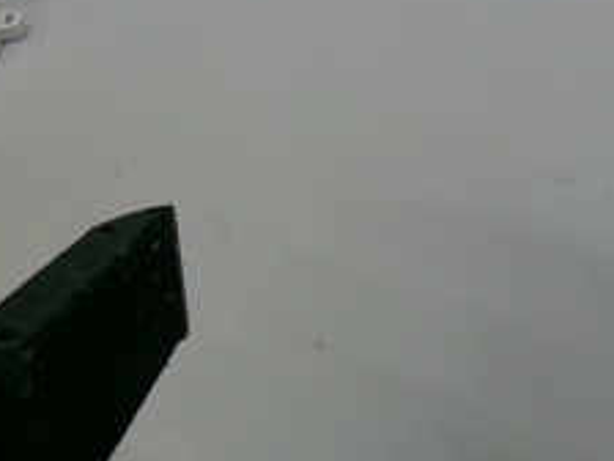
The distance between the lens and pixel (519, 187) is nineteen centimetres.
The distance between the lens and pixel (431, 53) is twenty-six centimetres.
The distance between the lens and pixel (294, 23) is twenty-nine centimetres.
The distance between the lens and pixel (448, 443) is fourteen centimetres.
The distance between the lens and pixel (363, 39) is twenty-seven centimetres.
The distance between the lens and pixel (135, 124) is twenty-five centimetres.
